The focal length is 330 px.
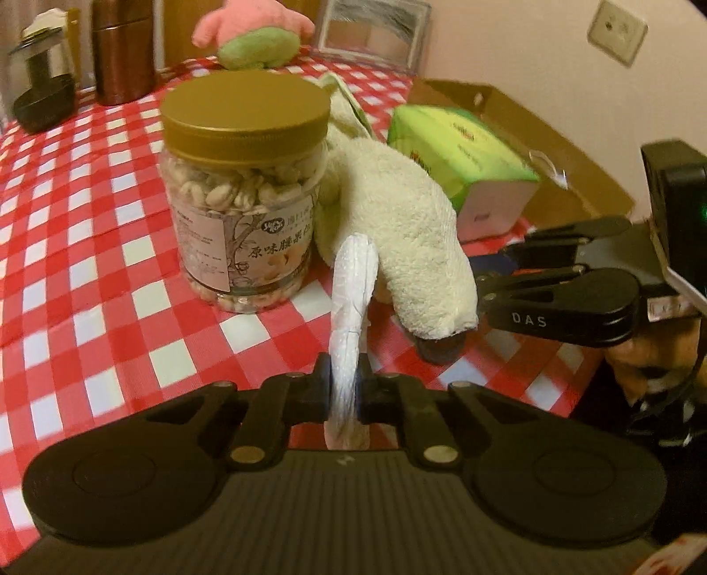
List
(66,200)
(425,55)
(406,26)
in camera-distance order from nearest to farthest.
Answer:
(66,200) < (406,26) < (425,55)

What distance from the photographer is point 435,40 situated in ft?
1.754

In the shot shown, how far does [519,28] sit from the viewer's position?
38.0 cm

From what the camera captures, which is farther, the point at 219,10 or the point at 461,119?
the point at 219,10

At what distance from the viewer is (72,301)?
19.0cm

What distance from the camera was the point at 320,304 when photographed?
23.6 centimetres

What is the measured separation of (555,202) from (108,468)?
0.397 meters

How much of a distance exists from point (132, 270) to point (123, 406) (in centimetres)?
10.8

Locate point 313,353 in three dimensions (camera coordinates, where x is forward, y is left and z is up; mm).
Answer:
(213, 20, -48)

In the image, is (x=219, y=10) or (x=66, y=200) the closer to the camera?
(x=66, y=200)

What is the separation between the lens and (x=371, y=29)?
0.514m

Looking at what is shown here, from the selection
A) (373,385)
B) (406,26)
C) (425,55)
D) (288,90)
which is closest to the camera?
(373,385)

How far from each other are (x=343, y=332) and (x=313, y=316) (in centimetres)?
9.1

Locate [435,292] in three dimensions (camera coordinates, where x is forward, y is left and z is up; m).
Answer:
(0.181, -0.052, -0.007)

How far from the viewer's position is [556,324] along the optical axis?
0.427 feet

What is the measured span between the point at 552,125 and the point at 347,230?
469mm

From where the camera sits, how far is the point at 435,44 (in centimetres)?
54.3

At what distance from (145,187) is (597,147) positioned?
614 millimetres

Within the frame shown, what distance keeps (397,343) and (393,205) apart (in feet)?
0.312

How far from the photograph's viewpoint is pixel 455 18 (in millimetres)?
471

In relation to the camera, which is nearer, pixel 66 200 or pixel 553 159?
pixel 66 200

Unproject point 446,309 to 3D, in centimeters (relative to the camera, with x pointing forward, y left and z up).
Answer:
(17.8, -5.7, -1.7)

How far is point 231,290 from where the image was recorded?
0.203 metres
